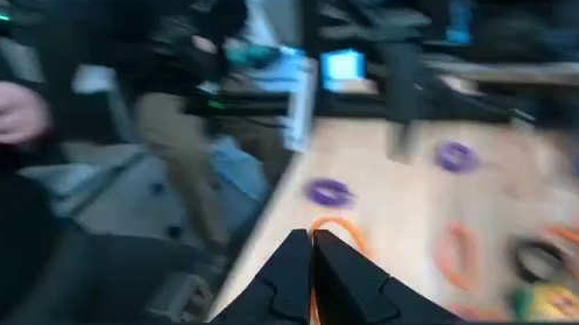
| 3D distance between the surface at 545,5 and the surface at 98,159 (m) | 2.474 |
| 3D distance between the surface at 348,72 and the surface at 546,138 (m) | 0.362 |
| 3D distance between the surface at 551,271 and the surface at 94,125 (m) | 2.570 |
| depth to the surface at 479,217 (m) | 0.420 |
